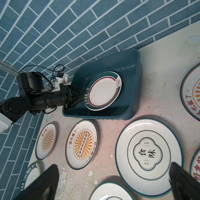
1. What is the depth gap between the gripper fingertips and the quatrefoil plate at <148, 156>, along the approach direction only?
15.5 cm
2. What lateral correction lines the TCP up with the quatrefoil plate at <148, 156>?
10.4 cm to the right
